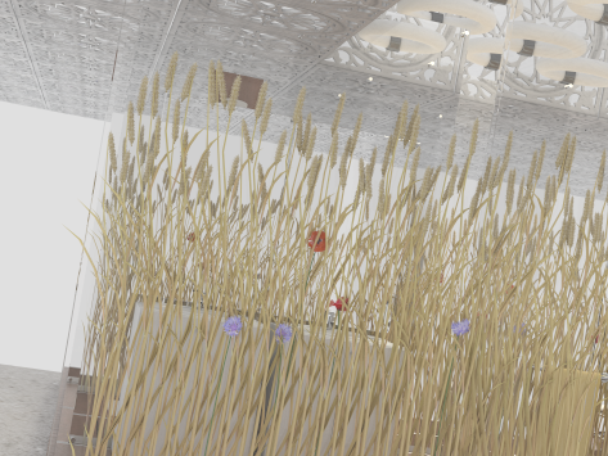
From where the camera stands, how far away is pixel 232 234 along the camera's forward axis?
3.70 m

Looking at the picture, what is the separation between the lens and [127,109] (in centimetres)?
364

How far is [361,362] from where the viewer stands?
12.4 feet

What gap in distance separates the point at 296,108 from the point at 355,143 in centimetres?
23

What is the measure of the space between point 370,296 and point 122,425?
901mm

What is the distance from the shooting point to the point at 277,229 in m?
3.72

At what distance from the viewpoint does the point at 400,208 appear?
3.80m

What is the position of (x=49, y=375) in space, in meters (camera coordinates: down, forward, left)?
(1.29, 10.07, 2.21)

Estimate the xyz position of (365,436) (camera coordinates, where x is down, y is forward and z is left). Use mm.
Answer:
(695, 3773, -205)

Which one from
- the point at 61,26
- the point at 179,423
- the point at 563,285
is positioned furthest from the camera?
the point at 61,26

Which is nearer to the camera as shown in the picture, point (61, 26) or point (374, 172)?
point (374, 172)

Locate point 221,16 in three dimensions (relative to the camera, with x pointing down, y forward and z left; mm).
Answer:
(-675, 3698, 260)

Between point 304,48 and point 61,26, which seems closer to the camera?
point 304,48

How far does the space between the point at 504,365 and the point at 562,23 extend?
1.20 m

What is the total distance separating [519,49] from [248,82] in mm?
940

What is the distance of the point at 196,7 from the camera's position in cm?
368

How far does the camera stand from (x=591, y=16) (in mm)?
3926

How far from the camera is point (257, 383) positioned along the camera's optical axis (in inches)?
146

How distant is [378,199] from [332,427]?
2.52ft

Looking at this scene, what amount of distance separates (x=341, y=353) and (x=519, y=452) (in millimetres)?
728

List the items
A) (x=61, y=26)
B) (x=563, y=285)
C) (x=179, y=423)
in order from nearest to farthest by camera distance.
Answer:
(x=179, y=423)
(x=563, y=285)
(x=61, y=26)

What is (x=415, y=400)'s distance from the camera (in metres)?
3.80

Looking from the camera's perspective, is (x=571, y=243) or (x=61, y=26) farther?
(x=61, y=26)
